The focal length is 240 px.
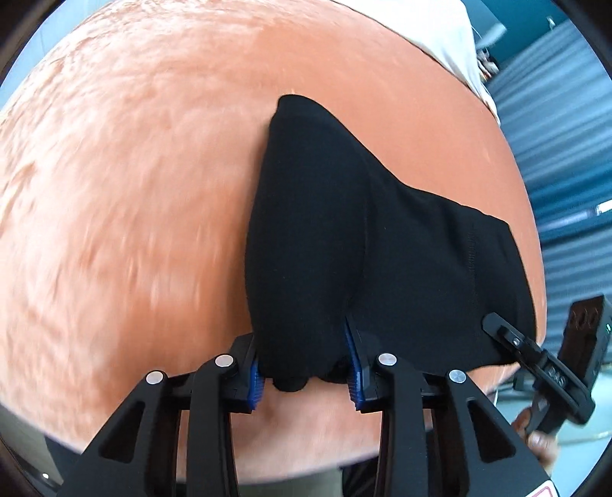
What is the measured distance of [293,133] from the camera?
0.151 metres

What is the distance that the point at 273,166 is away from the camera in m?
0.140

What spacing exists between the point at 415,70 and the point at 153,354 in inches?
31.08

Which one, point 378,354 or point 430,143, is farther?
point 430,143

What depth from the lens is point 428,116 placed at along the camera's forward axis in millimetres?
381

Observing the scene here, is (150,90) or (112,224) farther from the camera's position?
(150,90)

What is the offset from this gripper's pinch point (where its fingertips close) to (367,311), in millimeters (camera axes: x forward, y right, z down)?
(31, 43, 3)

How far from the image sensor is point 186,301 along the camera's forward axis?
153 millimetres

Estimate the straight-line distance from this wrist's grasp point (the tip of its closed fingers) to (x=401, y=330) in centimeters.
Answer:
8.2

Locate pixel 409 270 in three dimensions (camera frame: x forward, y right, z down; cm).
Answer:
(18.1, 8.3, 1.1)

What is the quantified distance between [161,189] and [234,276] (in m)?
0.096

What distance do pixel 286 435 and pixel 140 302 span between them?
155 millimetres

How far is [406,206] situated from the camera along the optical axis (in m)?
0.206

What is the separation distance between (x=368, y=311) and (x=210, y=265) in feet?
0.391

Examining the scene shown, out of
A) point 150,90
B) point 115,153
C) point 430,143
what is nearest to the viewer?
point 115,153

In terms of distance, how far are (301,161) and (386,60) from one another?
1.674 feet

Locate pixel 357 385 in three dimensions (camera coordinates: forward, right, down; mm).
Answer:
(66, 16, 41)

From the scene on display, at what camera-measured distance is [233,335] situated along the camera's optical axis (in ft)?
0.527

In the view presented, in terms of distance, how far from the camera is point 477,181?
40.9 centimetres

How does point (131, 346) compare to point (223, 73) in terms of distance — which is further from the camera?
point (223, 73)

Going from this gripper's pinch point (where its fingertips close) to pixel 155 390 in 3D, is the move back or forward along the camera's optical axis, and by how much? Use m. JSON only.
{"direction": "back", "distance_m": 0.078}

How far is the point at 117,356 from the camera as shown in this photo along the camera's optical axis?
119 mm

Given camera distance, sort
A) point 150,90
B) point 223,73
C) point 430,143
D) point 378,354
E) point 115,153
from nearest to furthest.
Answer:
point 378,354, point 115,153, point 150,90, point 223,73, point 430,143

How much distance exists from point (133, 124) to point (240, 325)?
217 mm

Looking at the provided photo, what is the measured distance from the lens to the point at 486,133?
0.609 m

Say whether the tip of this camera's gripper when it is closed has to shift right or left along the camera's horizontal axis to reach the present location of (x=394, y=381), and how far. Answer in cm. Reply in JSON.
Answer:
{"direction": "right", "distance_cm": 2.6}

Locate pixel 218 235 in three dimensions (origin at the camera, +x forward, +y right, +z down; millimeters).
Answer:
(174, -69, -17)
